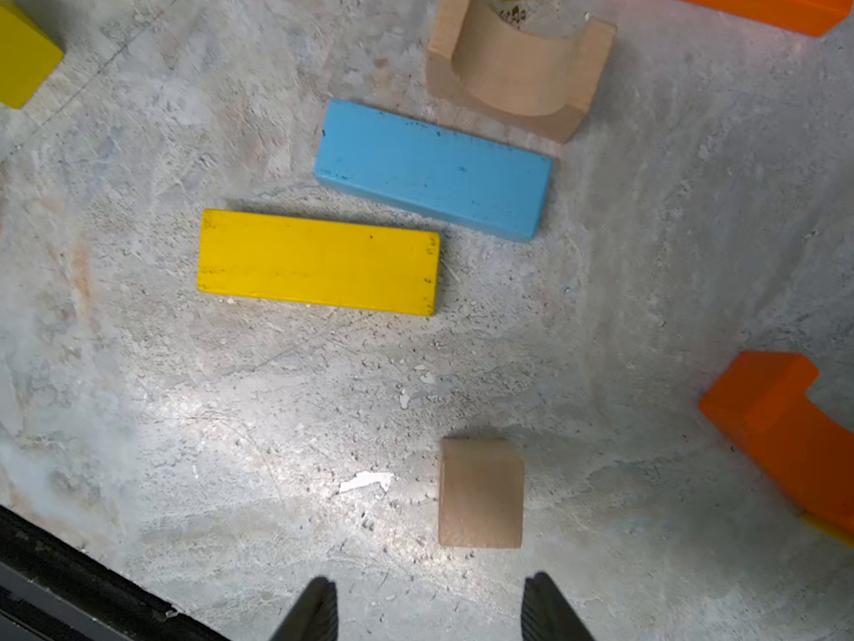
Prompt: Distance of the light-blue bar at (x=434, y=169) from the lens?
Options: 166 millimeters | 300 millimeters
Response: 166 millimeters

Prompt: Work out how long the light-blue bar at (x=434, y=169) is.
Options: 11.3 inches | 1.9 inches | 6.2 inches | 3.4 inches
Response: 3.4 inches

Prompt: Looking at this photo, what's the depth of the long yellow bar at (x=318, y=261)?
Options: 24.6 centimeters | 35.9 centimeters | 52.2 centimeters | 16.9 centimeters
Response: 16.9 centimeters

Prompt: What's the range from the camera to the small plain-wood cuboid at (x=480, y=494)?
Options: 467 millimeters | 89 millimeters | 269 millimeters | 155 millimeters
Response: 155 millimeters

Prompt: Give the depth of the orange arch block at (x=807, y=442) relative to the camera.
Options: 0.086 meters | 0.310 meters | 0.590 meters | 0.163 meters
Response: 0.163 meters

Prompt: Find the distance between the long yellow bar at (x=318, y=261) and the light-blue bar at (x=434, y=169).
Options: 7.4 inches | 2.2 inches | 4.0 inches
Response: 2.2 inches

